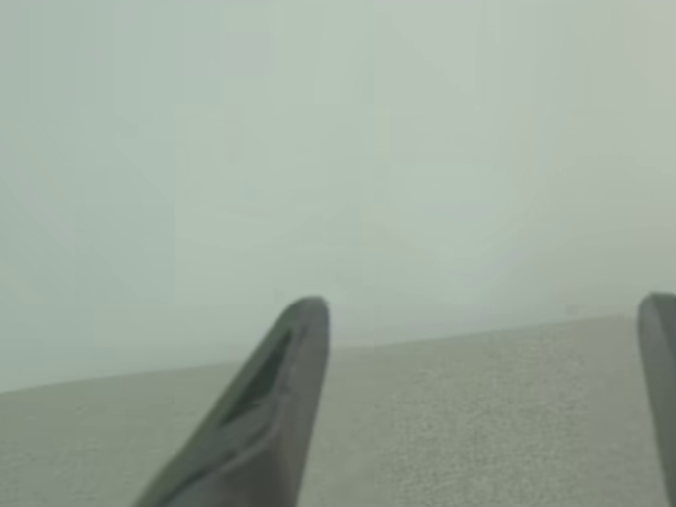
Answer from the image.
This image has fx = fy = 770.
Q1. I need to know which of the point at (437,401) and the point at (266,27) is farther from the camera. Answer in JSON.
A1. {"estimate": "point at (266,27)"}

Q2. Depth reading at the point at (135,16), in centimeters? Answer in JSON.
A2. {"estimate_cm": 54.9}

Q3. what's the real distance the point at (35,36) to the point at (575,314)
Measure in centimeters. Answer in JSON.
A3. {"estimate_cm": 44.5}

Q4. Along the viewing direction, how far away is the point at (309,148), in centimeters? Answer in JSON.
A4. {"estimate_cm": 57.3}

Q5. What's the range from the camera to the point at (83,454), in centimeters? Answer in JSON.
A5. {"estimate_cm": 39.7}

